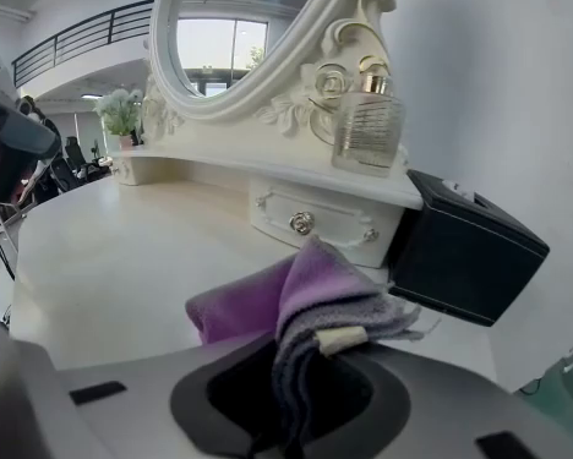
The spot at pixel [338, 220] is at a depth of 170 mm.
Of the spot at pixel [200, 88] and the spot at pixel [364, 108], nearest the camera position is the spot at pixel [364, 108].
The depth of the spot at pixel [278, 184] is 189 mm.
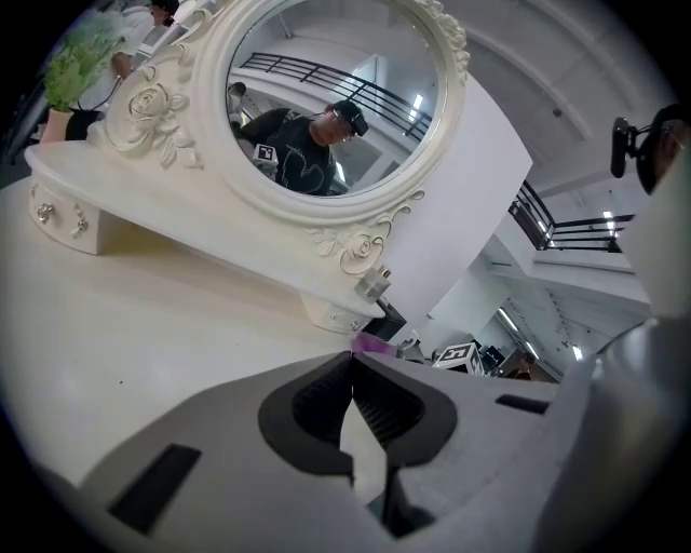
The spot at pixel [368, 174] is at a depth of 2624 mm.
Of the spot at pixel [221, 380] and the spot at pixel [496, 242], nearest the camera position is the spot at pixel [221, 380].
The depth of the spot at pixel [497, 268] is 2856 mm.
